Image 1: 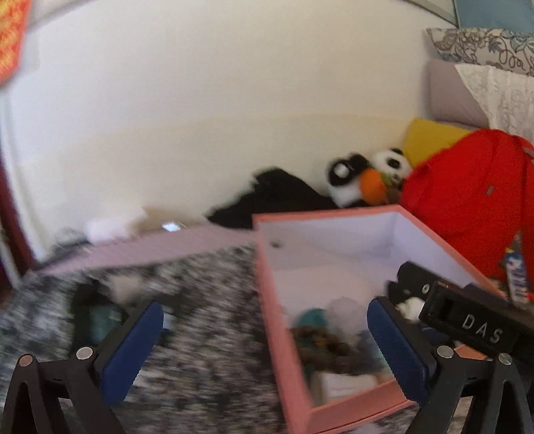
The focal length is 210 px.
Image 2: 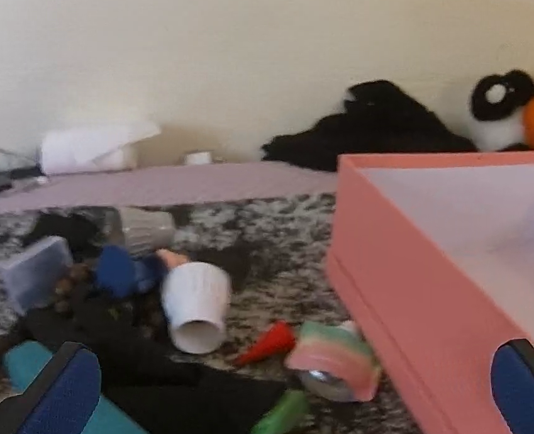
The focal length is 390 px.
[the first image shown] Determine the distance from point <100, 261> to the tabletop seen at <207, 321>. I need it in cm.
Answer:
I get 36.4 cm.
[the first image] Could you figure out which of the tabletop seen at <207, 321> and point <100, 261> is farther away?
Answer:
I'd go with point <100, 261>.
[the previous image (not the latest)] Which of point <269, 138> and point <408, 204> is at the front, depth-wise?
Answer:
Going with point <408, 204>.
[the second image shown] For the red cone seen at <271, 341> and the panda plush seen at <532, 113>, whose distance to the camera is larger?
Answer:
I'd go with the panda plush.
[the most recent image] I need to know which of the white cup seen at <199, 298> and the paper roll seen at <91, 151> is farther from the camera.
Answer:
The more distant is the paper roll.
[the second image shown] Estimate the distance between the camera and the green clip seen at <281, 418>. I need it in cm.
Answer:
Its depth is about 25.9 cm.
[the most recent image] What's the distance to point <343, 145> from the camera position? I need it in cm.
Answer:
Around 70.3 cm.
